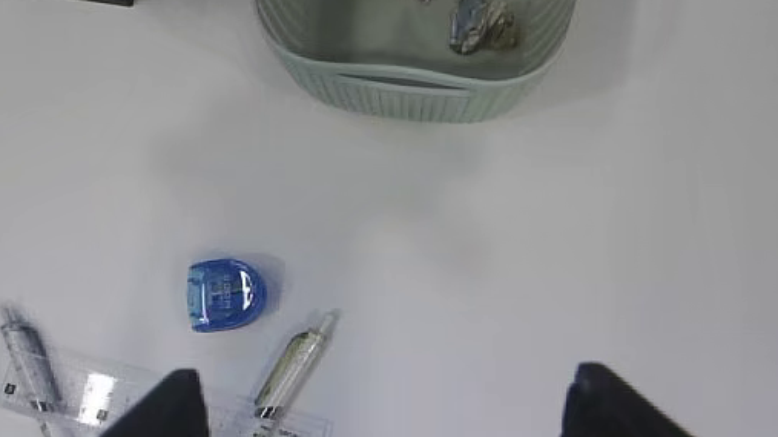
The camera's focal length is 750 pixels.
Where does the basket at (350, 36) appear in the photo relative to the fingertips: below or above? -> above
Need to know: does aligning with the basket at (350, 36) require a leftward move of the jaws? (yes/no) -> yes
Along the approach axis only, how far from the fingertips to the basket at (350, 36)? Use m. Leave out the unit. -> 0.347
